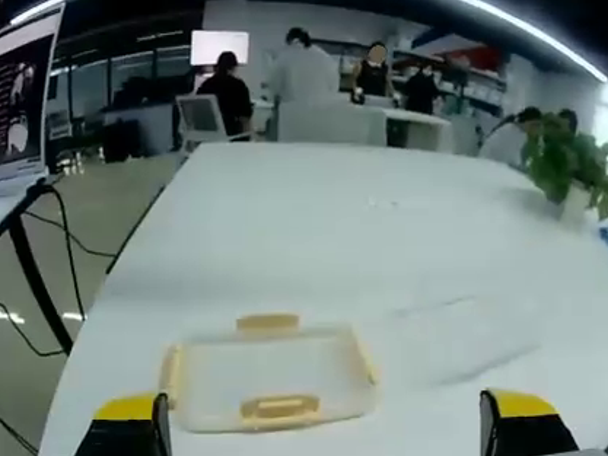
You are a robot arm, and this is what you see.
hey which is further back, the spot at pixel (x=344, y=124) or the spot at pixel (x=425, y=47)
The spot at pixel (x=425, y=47).
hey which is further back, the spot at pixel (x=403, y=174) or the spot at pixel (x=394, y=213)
The spot at pixel (x=403, y=174).
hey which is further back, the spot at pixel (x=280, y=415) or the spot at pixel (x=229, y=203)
The spot at pixel (x=229, y=203).
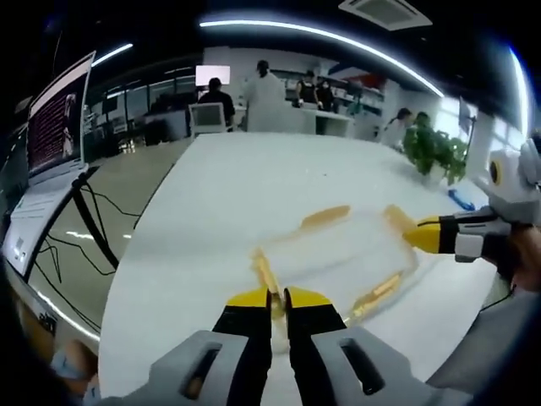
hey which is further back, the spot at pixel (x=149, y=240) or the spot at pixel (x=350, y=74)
The spot at pixel (x=350, y=74).
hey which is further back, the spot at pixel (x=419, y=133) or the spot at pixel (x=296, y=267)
The spot at pixel (x=419, y=133).
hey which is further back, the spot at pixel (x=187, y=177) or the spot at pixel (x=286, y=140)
The spot at pixel (x=286, y=140).
